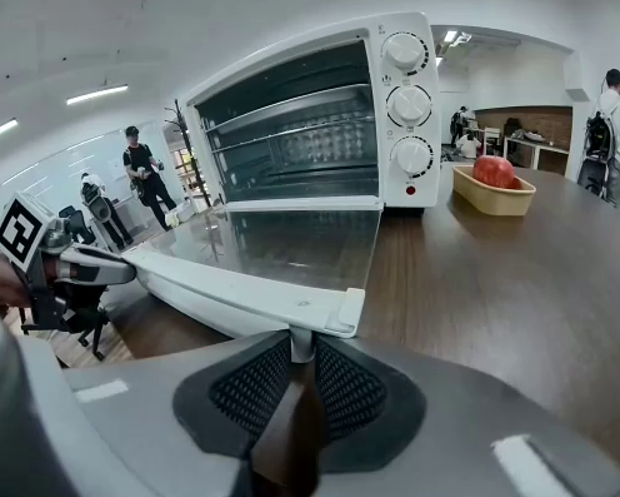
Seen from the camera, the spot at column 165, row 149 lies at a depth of 373.5 cm.
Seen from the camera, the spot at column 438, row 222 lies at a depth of 24.2 cm.
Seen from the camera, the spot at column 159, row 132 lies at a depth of 345.0 cm.
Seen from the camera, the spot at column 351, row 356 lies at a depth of 7.7 cm.
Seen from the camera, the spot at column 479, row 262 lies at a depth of 16.2 cm.
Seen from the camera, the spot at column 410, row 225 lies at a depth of 24.7 cm.
